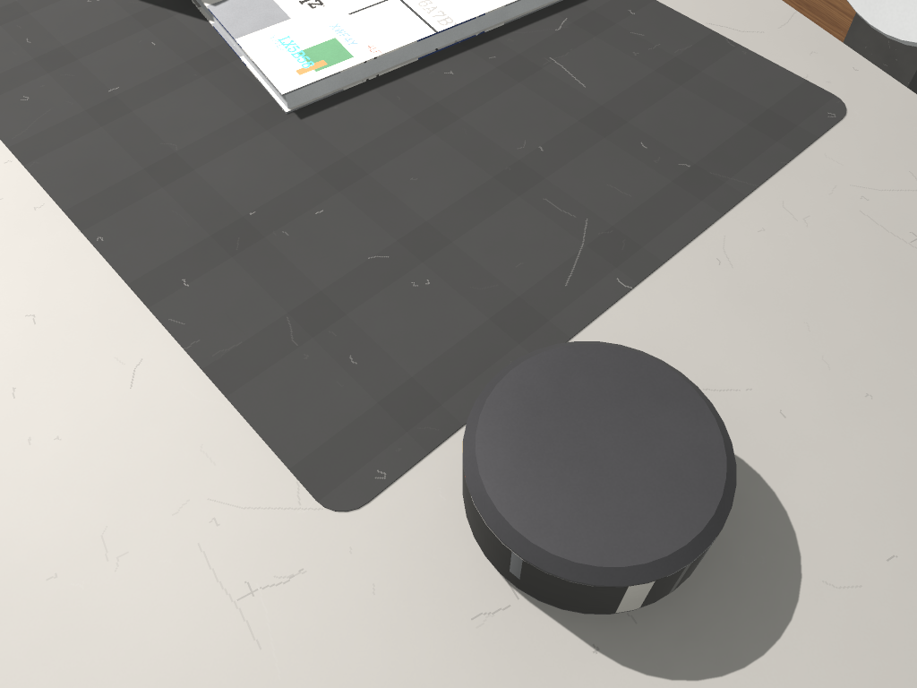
In camera coordinates, pixel x=314, y=552 has a depth of 0.26 meters.
In this photo, of pixel x=653, y=390 and pixel x=175, y=135, the one closer to the camera is pixel x=653, y=390.
Pixel x=304, y=45 is at a depth of 0.41 meters.
